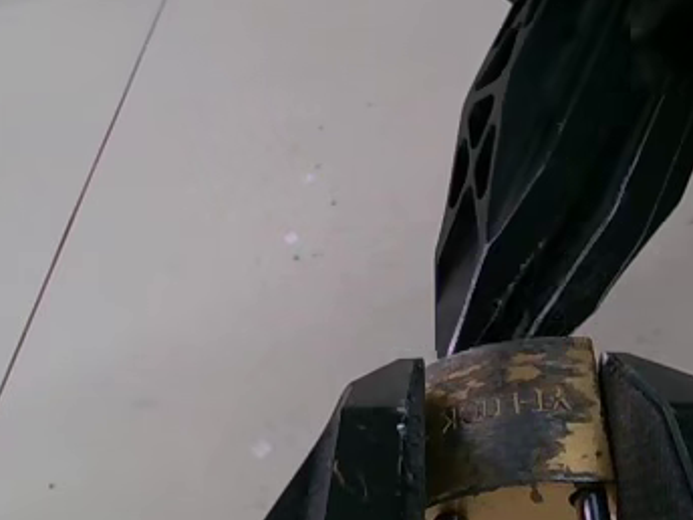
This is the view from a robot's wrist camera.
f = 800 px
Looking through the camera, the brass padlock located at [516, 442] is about 0.085 m away.
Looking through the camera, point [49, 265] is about 0.330 m away.
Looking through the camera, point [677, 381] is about 0.081 m away.
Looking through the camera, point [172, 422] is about 0.250 m away.
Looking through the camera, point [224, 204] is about 0.327 m away.
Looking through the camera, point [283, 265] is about 0.290 m away.
